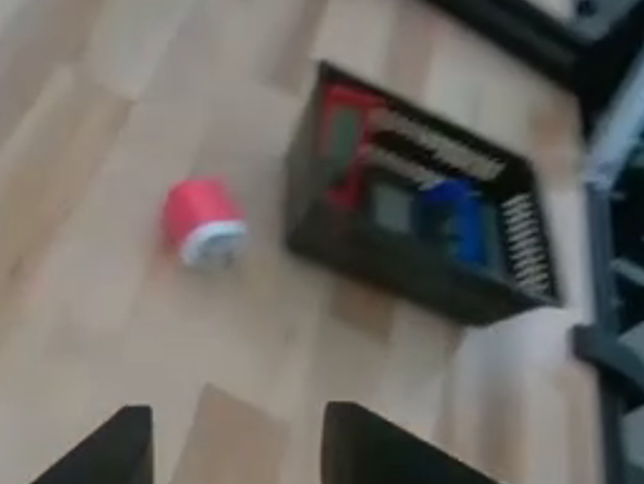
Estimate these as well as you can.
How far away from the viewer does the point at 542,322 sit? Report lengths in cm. 54.4 centimeters
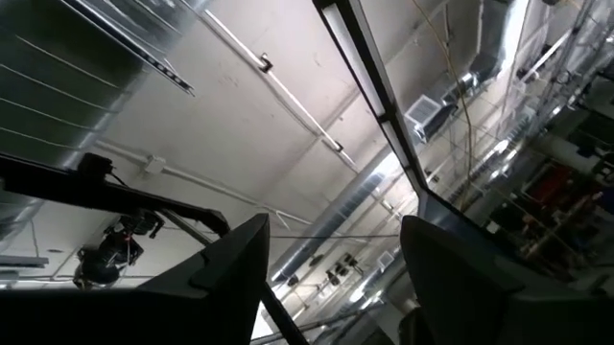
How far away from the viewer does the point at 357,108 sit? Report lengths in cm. 343.5 centimeters
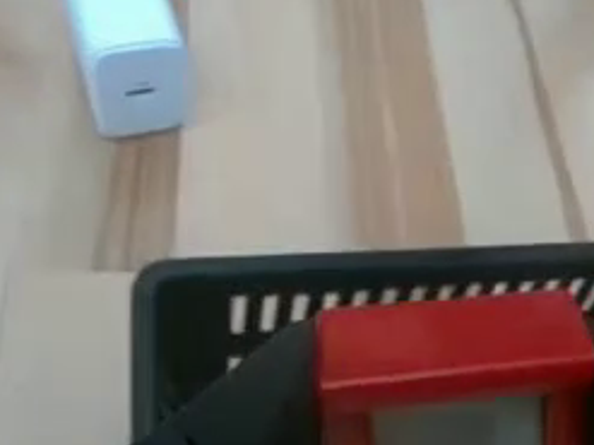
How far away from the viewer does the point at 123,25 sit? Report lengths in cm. 24.3 centimeters
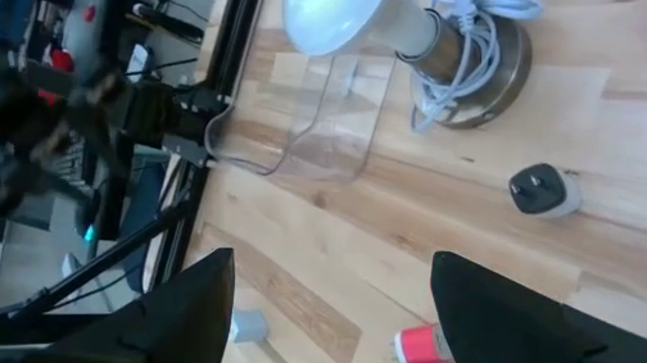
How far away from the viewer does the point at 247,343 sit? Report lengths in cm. 52.1 centimeters
